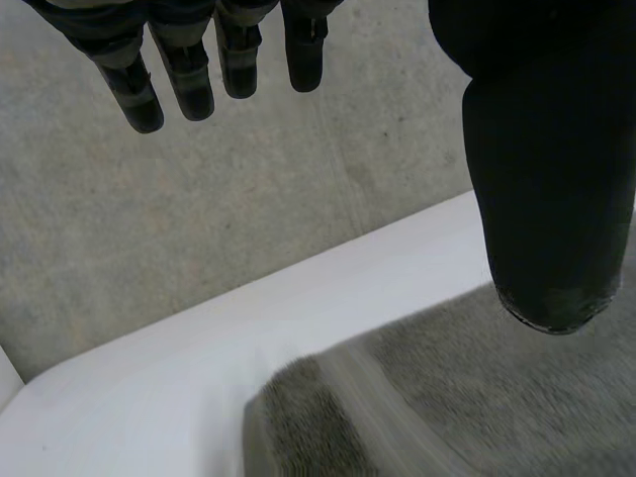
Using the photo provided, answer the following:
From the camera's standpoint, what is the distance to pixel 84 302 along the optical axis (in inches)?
23.40

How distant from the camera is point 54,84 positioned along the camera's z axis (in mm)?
543

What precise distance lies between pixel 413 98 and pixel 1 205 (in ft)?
2.143

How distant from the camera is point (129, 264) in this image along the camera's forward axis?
0.605m

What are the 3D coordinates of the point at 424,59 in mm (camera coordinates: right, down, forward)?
(185, -313, 691)

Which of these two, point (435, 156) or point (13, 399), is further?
point (435, 156)

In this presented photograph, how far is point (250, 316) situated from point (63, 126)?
0.373m

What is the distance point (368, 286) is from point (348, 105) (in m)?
0.323

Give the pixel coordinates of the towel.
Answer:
(452,411)

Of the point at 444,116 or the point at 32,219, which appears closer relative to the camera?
the point at 32,219

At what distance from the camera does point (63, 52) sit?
0.541m

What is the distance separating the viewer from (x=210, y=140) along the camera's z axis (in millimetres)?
611

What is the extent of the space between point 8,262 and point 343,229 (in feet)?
1.651

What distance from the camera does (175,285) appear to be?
2.061 feet

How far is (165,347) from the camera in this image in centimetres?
53.4

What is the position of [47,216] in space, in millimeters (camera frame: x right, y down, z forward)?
(-386, -31, 564)

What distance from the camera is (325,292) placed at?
536 millimetres

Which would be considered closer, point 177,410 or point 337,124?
point 177,410
